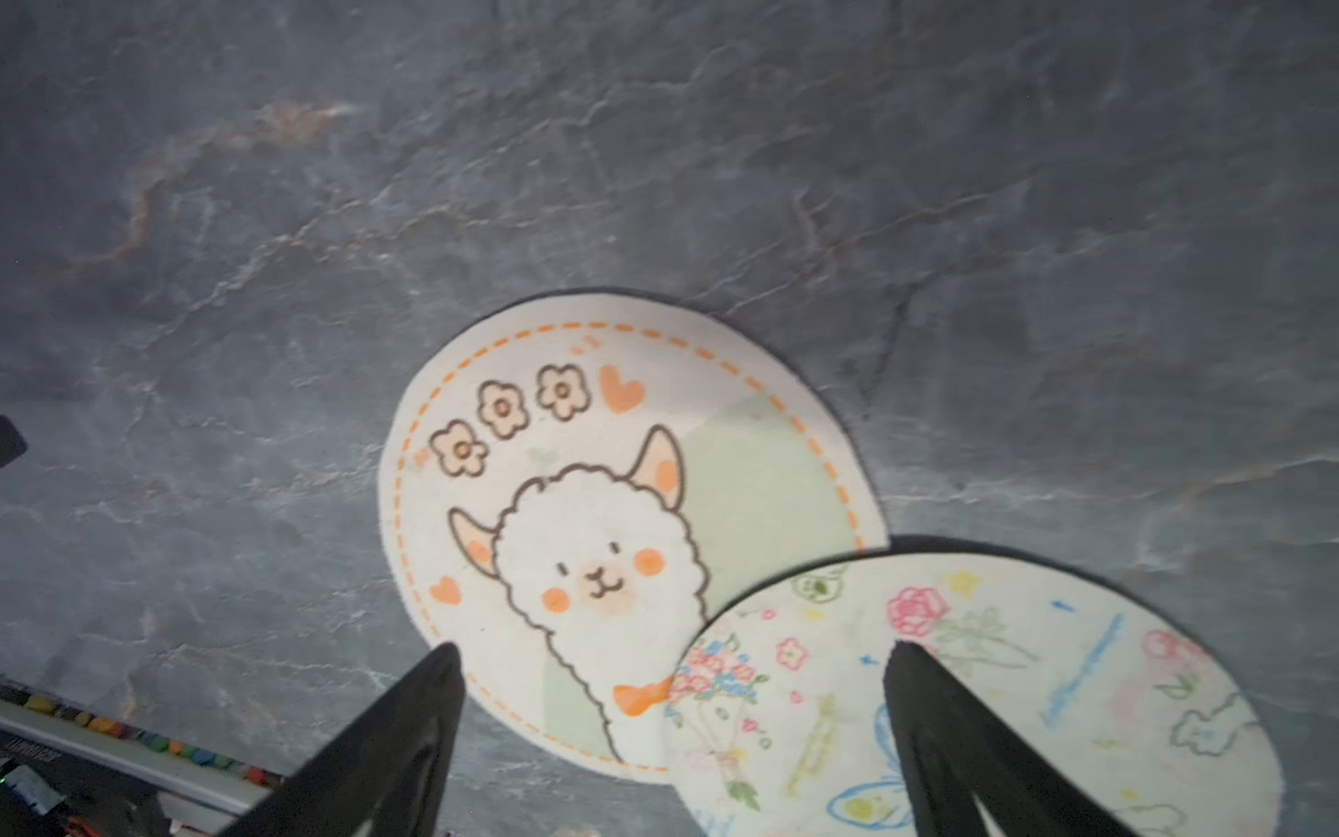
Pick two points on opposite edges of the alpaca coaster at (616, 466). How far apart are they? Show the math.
True span ~ 12.2 cm
Edges: (436, 356), (716, 612)
Apparent span = sqrt((716 - 436)**2 + (612 - 356)**2) = 379 px
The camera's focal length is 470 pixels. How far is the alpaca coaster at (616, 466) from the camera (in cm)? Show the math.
Distance from the camera = focal length * true span / apparent span = 470 * 12.2 / 379 = 15.1 cm
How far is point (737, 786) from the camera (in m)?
0.176
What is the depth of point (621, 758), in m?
0.187
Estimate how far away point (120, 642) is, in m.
0.244
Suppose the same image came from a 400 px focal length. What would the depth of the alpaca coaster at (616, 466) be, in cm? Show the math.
Distance from the camera = focal length * true span / apparent span = 400 * 12.2 / 379 = 12.9 cm
